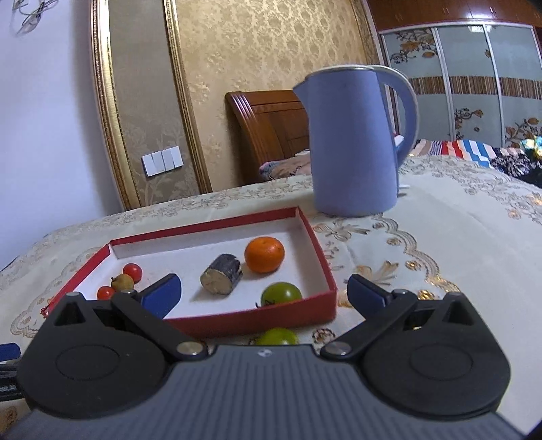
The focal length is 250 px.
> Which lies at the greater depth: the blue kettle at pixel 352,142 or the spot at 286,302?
the blue kettle at pixel 352,142
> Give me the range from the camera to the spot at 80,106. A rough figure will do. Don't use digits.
thirty-one inches
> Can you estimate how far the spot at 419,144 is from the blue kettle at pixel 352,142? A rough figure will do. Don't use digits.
seventy-seven inches
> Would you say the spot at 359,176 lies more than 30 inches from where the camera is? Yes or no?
no
